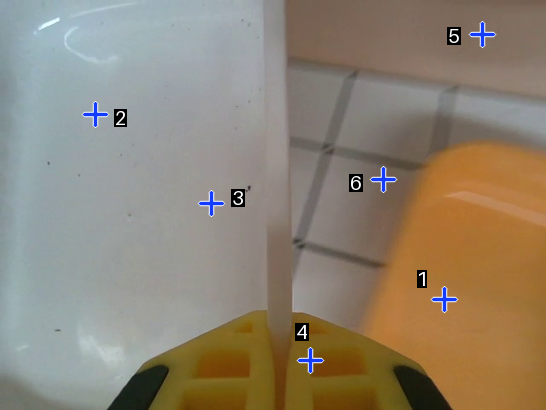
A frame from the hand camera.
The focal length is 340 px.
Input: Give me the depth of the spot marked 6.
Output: 310mm
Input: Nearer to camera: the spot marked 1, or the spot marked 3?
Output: The spot marked 3
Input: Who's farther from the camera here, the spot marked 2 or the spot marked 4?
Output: The spot marked 2
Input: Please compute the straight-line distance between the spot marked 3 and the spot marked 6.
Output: 208mm
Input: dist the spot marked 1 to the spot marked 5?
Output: 221mm
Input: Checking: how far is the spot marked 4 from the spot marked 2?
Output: 158mm
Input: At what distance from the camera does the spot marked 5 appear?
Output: 280mm
